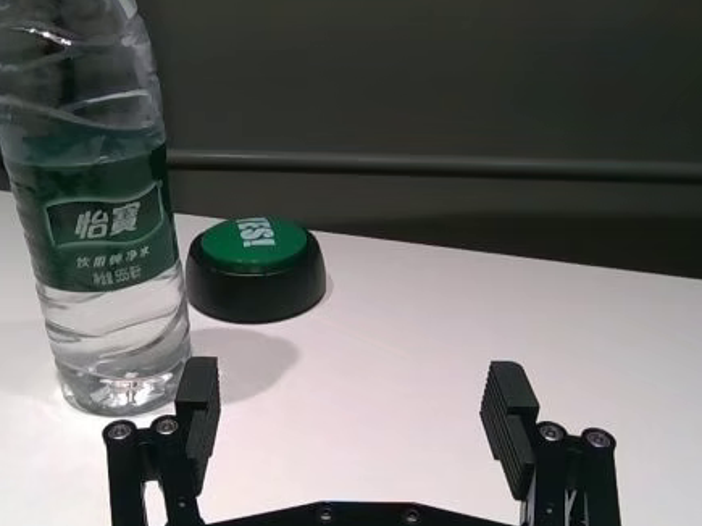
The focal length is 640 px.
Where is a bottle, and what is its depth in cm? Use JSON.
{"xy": [68, 54], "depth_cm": 21.1}
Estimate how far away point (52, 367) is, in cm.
31.9
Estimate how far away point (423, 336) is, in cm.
34.4
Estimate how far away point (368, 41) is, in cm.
80.6
